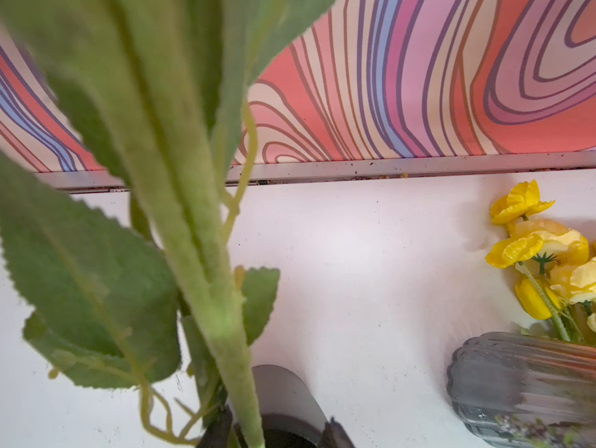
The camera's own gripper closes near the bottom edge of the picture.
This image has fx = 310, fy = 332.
which way to nudge the arm for the yellow bloom at (x=520, y=202), left or right
right
Along the direction of approach, how far does the yellow bloom at (x=520, y=202) lie ahead of the tips? No need to be exact.
28 centimetres
